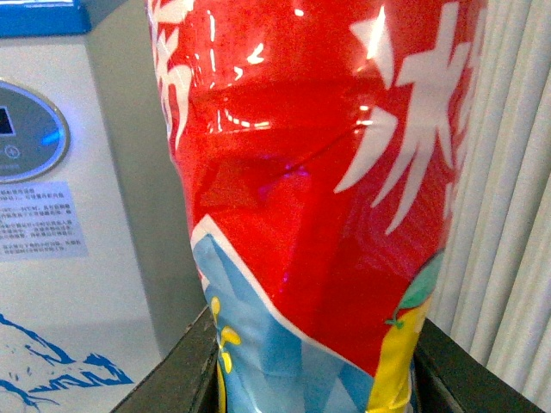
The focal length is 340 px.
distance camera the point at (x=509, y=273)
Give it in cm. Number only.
41.7
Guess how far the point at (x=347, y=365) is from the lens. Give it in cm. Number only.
6.3
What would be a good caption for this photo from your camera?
A glossy red and blue package fills the view above a dark gripper, with a white appliance and pale vertical folds behind it.
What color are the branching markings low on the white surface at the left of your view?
Blue
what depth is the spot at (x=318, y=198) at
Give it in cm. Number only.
5.8
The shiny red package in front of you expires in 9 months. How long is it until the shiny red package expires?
The shiny red package expires in 9 months.
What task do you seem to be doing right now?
I seem to be holding up a shiny, colorful package with my gripper.
